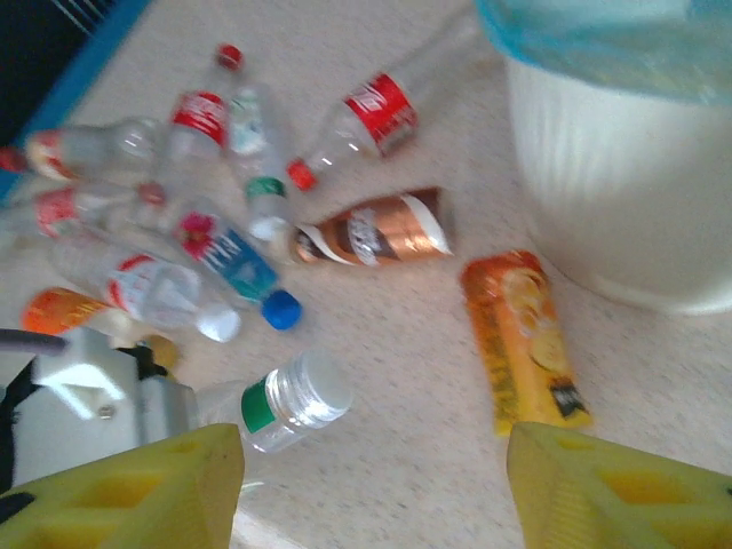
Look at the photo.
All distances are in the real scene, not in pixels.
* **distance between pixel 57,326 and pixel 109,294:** 6cm.
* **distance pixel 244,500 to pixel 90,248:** 29cm.
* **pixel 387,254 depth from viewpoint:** 36cm.
